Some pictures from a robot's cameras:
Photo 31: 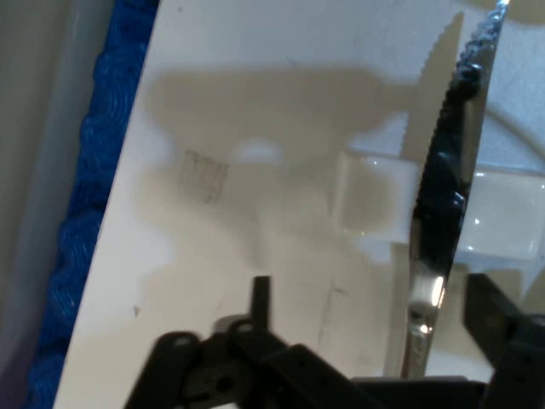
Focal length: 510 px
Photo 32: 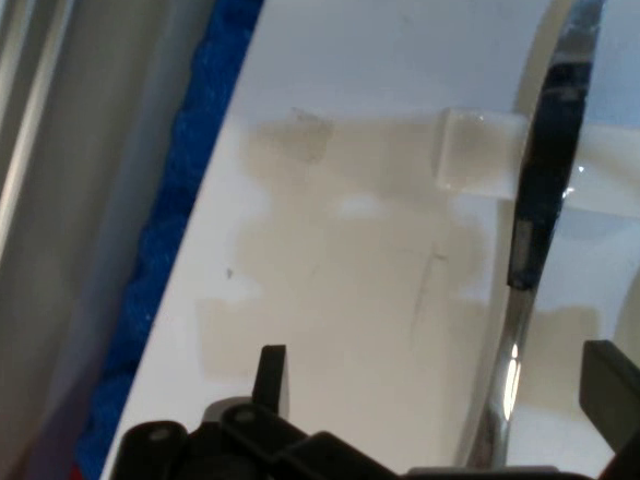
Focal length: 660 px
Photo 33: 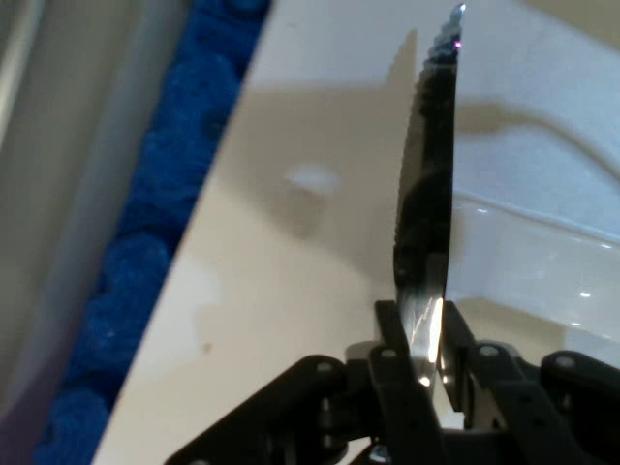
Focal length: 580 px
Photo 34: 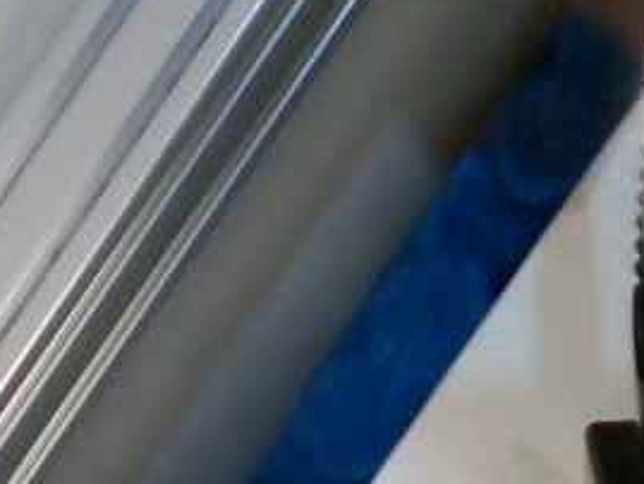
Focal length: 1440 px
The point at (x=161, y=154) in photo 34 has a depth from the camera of 19 inches.
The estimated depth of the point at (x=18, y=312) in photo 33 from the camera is 22 inches.
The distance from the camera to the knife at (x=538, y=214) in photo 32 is 9 inches.
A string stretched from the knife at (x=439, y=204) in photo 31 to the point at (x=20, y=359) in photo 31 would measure 23 inches.
